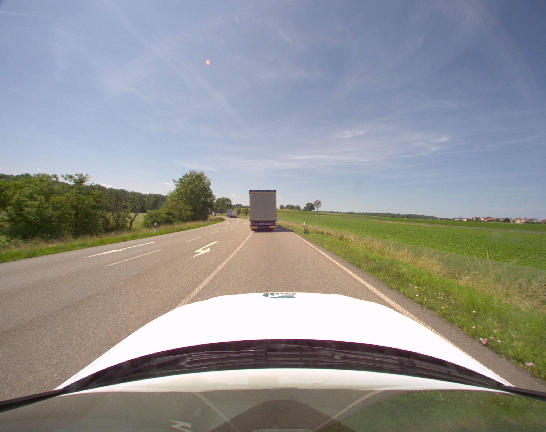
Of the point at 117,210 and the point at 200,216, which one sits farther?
the point at 200,216

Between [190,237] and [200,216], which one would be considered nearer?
[190,237]

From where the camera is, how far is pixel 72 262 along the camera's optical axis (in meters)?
7.01

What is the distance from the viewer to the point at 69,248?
9.75 meters

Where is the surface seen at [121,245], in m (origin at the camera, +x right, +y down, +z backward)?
(-8.42, 1.66, -11.05)

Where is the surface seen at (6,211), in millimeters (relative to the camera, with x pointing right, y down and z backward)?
(-18410, -189, -13901)

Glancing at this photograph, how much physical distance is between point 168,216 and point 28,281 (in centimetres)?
3117

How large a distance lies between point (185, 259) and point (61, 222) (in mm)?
17308

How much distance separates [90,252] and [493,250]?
31.2m

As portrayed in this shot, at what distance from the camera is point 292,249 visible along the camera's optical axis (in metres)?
9.30

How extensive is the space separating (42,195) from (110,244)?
11606mm

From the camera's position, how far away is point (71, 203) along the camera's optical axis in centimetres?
1733

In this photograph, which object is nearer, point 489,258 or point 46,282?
point 46,282

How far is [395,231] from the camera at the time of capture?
45722 mm

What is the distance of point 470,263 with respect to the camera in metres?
11.8

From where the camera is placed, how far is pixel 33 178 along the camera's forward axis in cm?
1670

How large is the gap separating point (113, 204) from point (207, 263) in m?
23.6

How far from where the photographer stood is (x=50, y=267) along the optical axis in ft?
20.5

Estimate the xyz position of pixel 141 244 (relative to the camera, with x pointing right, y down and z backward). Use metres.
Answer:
(-7.52, 1.63, -11.35)

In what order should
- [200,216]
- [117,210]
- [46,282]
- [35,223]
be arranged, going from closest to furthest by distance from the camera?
1. [46,282]
2. [35,223]
3. [117,210]
4. [200,216]

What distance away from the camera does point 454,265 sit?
1097 centimetres

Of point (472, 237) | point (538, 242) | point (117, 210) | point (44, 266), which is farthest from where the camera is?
point (472, 237)

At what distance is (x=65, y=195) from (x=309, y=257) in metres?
20.5
